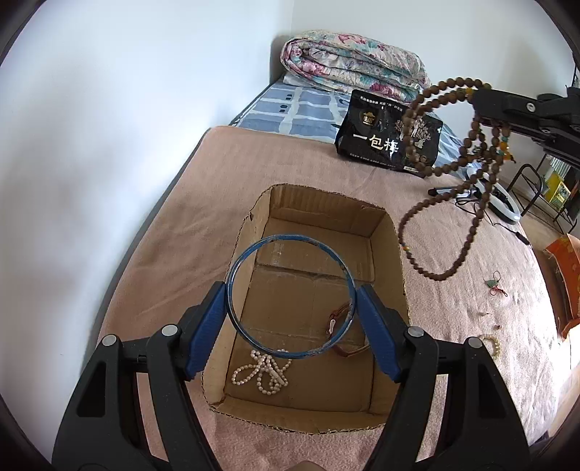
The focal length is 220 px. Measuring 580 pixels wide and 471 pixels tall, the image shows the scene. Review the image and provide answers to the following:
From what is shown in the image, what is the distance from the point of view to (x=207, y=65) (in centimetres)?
35.7

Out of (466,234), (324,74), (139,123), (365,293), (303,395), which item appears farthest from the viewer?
(324,74)

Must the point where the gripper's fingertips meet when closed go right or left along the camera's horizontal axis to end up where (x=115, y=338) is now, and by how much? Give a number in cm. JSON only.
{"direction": "left", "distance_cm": 6.9}

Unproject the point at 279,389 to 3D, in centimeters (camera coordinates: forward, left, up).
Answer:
(17.7, 1.1, -15.7)

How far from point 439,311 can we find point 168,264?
0.377 m

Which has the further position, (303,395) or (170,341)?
(303,395)

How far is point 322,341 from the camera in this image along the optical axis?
0.712 feet

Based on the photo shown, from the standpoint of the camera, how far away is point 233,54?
0.452 metres

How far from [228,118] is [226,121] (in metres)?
0.021

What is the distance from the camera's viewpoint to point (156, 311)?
21.3 centimetres

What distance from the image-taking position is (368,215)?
0.953 feet

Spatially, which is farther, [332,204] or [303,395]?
[332,204]

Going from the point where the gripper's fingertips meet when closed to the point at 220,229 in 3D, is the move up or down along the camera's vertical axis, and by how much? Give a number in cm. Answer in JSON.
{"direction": "up", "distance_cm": 3.3}

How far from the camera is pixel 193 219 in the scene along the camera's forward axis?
0.309 meters

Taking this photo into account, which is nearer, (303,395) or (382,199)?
(303,395)

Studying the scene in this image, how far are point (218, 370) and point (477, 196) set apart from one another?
70.5 centimetres

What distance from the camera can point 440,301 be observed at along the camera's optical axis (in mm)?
262

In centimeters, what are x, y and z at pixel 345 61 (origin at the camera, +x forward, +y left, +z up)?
(78.8, -25.1, 76.2)

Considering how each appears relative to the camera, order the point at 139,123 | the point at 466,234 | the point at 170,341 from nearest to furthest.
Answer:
the point at 170,341
the point at 139,123
the point at 466,234

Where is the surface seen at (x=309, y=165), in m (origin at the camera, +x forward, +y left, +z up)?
(0.429, -0.037, 0.125)

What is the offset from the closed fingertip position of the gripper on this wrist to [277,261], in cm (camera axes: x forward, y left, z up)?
(14.6, 1.6, -0.6)

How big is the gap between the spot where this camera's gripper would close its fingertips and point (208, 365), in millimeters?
99

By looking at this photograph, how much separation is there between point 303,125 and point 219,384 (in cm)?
61.2

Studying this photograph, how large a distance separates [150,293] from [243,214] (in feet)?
0.575

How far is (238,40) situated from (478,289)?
805mm

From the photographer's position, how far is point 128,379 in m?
0.051

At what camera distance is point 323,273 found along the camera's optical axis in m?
0.272
